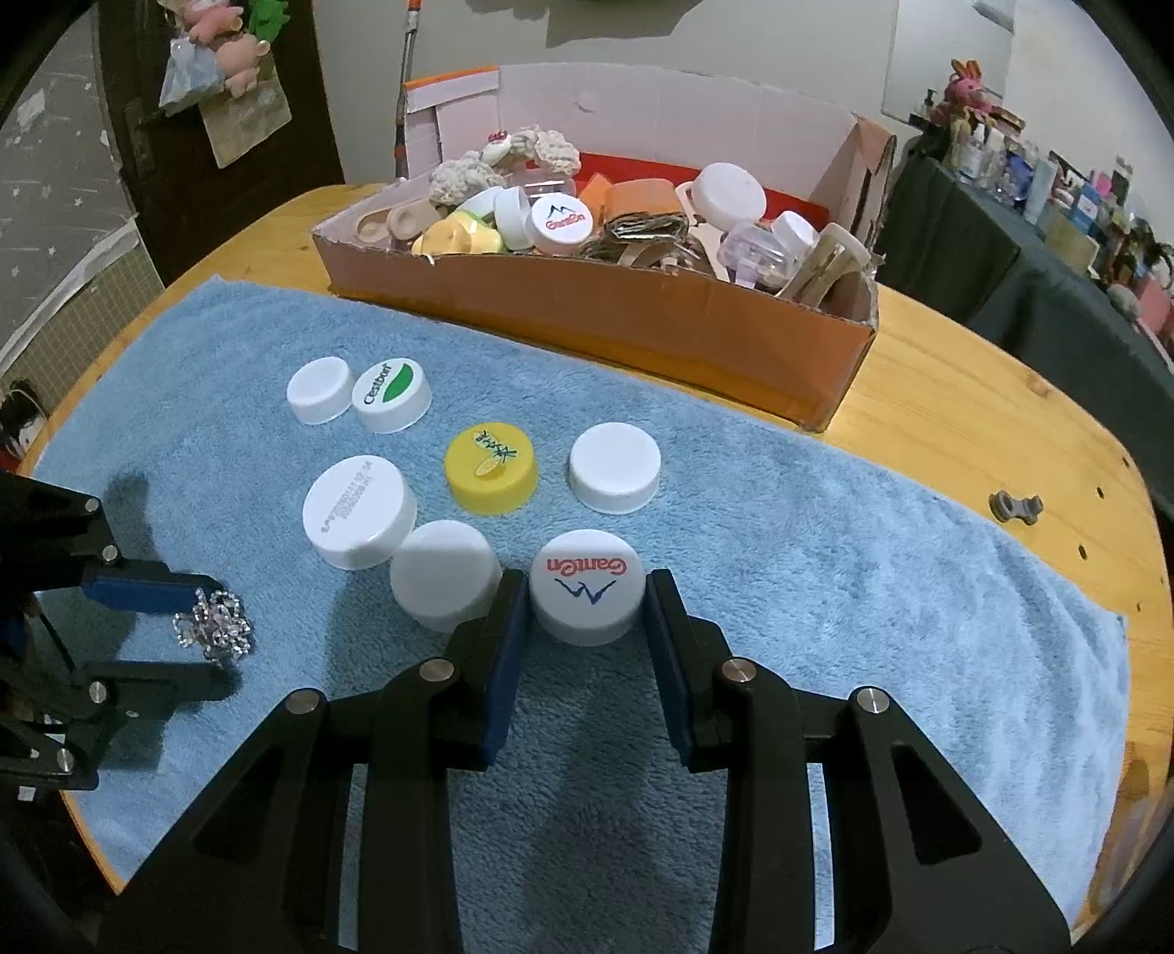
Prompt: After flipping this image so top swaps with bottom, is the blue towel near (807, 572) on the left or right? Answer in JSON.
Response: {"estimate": "right"}

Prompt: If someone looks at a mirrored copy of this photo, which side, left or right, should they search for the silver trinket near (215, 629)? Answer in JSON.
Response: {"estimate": "right"}

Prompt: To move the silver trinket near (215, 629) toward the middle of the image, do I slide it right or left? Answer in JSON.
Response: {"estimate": "right"}

